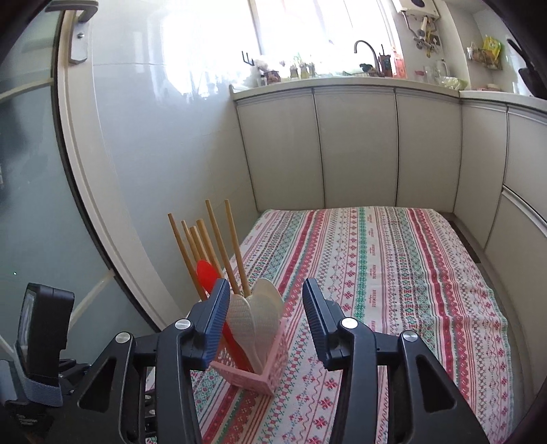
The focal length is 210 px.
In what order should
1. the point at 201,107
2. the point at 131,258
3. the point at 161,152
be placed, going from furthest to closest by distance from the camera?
1. the point at 201,107
2. the point at 161,152
3. the point at 131,258

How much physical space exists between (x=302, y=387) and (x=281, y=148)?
102.4 cm

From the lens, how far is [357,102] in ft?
2.569

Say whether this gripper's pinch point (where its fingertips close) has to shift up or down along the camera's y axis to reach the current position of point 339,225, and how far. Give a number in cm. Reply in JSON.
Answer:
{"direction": "up", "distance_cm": 5.1}

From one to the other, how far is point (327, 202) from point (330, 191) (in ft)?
0.221

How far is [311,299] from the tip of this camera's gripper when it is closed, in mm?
38

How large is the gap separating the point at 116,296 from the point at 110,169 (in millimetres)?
235

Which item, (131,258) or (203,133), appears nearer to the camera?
(131,258)

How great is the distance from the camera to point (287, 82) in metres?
0.816

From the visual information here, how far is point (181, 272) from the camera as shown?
0.651 metres

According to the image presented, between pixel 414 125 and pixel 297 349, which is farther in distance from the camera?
pixel 414 125

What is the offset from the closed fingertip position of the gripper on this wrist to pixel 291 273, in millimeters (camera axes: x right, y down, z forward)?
(49, 53, 296)

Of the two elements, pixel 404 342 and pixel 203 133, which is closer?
pixel 404 342

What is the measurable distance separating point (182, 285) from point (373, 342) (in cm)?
68.7

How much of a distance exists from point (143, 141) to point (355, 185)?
3.167 ft

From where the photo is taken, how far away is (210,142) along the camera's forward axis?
31.05 inches

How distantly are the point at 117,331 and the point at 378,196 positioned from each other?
118.7cm

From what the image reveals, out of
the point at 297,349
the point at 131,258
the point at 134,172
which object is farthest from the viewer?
the point at 134,172

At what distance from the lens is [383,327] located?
0.266 metres

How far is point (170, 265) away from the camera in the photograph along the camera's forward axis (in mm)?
603

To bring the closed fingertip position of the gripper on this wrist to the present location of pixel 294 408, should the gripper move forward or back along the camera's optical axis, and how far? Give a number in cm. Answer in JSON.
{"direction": "forward", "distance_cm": 6.5}

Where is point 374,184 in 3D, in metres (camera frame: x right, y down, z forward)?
(0.557, -0.239, 0.968)

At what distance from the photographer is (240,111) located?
96.9 centimetres

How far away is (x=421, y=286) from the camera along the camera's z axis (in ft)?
1.022

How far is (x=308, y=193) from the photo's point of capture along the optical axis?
1113 mm

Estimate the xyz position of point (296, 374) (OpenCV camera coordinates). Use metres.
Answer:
(0.040, 0.199, 0.238)

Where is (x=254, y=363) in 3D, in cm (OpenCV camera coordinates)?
(-1.5, 15.2, 20.5)
